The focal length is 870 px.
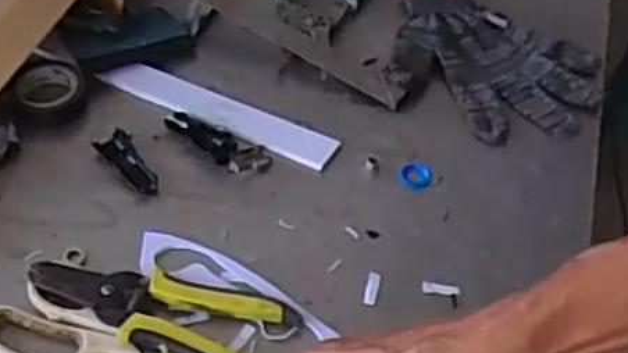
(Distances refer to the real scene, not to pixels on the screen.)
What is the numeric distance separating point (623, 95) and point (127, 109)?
1202 millimetres

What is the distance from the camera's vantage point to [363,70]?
0.722 meters

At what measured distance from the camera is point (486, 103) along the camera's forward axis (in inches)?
27.86

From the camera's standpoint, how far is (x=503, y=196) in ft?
2.132

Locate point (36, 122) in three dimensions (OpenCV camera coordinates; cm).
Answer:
(-21.4, -4.1, 66.2)

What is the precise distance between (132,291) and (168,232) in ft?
0.201

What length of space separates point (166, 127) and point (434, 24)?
0.823 feet

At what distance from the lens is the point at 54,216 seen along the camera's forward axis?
60.9 cm

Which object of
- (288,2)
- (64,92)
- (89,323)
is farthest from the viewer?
(288,2)

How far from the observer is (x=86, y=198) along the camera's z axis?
0.622m

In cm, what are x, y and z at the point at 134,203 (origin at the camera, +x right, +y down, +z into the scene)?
(-13.1, 2.0, 62.5)

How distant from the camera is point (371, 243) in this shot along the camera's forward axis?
2.008 feet

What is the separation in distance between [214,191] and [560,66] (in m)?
0.316

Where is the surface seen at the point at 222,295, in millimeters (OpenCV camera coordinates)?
(-59, 77, 560)

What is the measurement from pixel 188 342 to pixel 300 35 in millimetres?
305

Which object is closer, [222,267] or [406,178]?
[222,267]

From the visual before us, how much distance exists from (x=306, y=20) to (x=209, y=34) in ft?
0.286

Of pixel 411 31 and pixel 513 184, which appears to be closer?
pixel 513 184

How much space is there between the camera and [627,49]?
1543 millimetres

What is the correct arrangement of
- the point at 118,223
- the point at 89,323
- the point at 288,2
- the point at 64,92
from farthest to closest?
the point at 288,2 > the point at 64,92 > the point at 118,223 > the point at 89,323

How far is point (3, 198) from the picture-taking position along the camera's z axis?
2.044ft

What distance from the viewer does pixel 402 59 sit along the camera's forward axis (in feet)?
2.358
